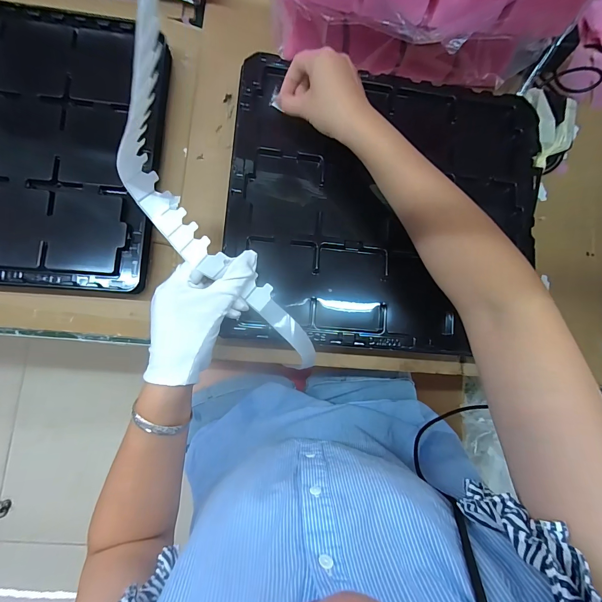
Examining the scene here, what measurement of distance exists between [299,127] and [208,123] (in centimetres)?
13.5

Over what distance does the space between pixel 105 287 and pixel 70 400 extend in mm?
1027

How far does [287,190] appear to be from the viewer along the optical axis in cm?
39.2

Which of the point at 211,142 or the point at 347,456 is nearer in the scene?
the point at 347,456

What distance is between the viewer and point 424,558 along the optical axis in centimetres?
20.8

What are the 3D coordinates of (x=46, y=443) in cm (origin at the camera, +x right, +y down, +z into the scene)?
(-85.2, 47.6, 108.7)

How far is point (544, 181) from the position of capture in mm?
501

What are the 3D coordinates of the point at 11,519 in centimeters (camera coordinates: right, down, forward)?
(-89.9, 67.9, 100.6)

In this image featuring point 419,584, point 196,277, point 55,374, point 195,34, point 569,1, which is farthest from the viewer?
point 55,374

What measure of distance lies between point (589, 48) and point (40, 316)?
89.3 centimetres

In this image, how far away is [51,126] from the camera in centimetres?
38.4

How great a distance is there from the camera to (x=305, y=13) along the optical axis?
1.261ft

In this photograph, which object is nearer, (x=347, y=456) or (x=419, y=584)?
(x=419, y=584)

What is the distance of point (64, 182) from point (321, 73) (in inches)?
12.60

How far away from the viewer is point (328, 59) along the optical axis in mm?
320

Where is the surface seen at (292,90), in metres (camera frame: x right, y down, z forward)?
(-0.010, -0.243, 0.375)

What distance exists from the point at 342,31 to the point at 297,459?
1.795 ft

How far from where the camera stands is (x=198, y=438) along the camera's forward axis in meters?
0.516

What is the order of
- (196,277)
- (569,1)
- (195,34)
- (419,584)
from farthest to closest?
(195,34)
(569,1)
(196,277)
(419,584)

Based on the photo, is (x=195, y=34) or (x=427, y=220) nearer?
(x=427, y=220)

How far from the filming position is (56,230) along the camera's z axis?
407 millimetres

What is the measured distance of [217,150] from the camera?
43.3 centimetres

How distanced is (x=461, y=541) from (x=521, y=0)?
1.701 ft
